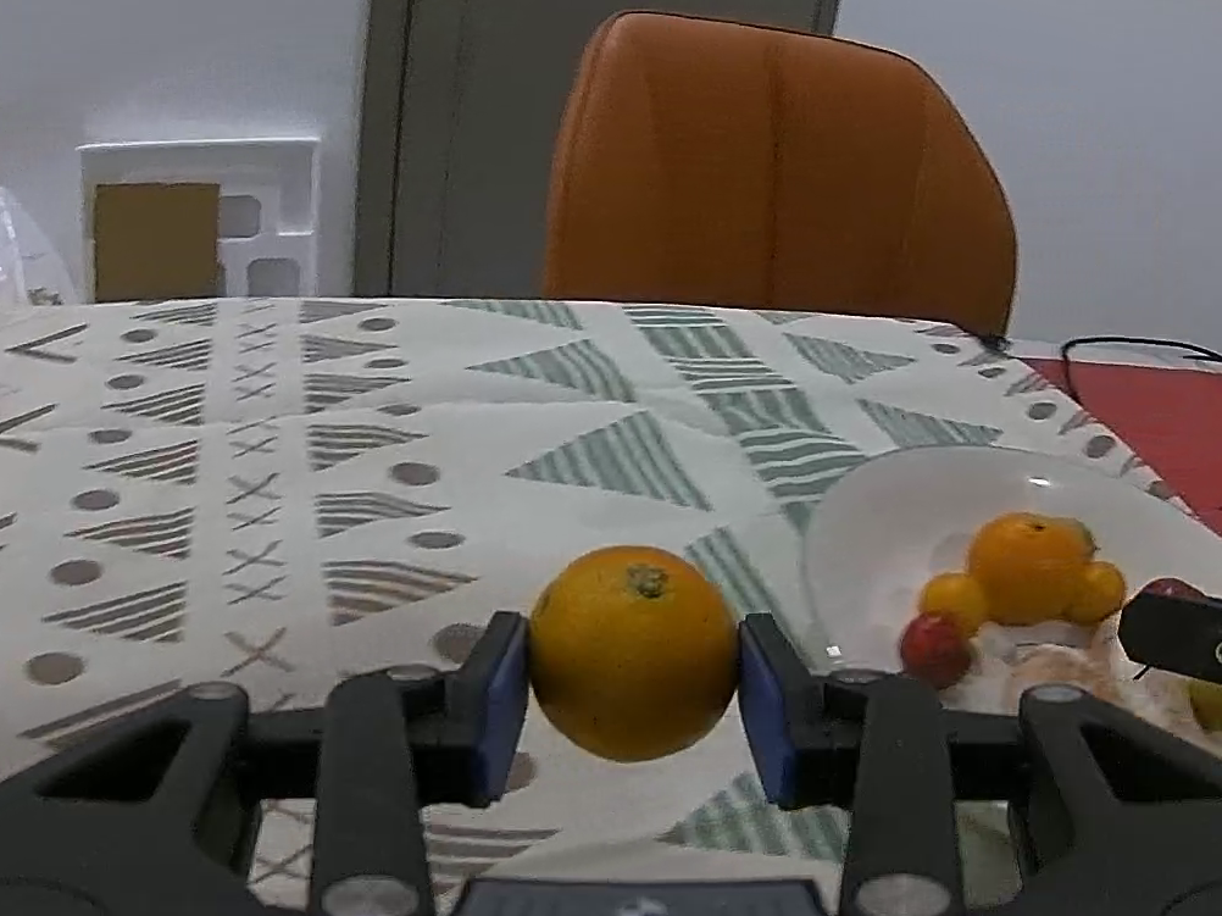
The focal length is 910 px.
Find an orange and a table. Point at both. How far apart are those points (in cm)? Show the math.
Orange: at (636, 655), depth ≈ 13.5 cm
Table: at (160, 460), depth ≈ 32.3 cm
Offset across the image ≈ 18.9 cm
Depth offset = 32.3 - 13.5 = 18.8 cm
Distance = √(offset across the image² + depth offset²) = √(18.9² + 18.8²) = 26.7 cm
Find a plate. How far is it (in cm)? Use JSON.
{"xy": [916, 497], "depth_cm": 32.9}
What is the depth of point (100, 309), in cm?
42.5
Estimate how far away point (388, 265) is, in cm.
167.3
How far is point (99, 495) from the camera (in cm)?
29.5
